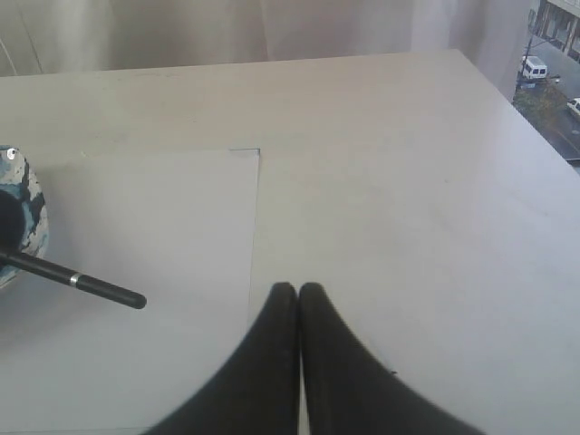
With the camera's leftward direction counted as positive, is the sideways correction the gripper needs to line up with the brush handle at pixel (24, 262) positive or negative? Positive.
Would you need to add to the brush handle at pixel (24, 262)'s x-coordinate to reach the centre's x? Yes.
